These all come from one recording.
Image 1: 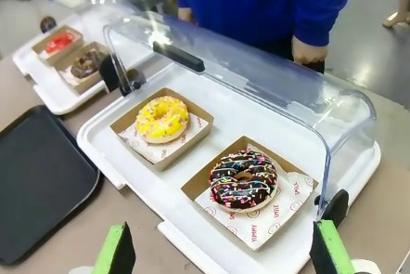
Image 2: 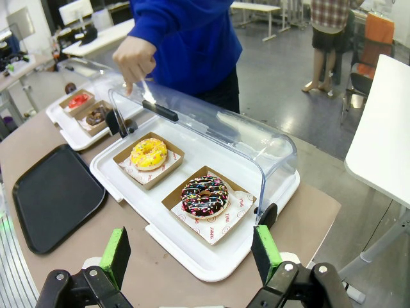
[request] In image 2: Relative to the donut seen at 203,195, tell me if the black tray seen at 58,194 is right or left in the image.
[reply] Left.
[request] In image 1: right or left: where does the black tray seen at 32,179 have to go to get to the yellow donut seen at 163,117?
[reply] Right.
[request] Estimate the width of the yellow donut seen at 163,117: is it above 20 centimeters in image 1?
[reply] No.
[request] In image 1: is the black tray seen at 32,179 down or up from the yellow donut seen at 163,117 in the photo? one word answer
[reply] Down.
